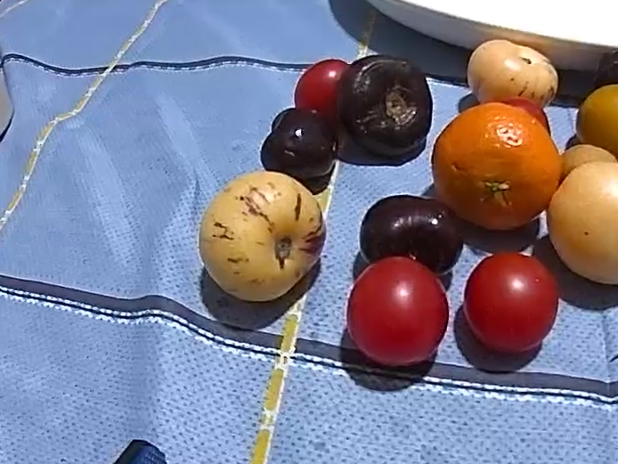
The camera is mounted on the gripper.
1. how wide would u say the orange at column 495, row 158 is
4.4 cm
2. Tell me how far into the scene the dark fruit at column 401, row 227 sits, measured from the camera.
17.1 cm
